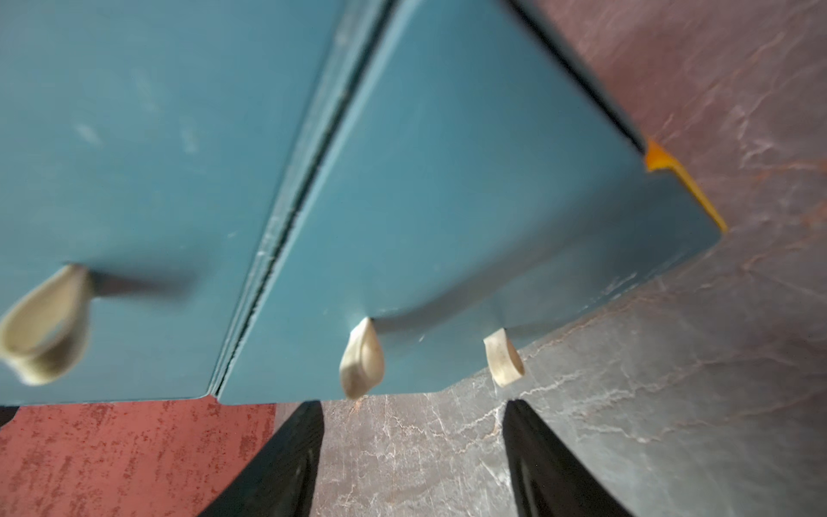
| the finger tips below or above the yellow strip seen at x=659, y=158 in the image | below |
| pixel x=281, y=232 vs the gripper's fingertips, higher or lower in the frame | higher |
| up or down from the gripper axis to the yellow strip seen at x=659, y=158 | up |
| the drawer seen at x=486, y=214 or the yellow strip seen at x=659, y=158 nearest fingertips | drawer |
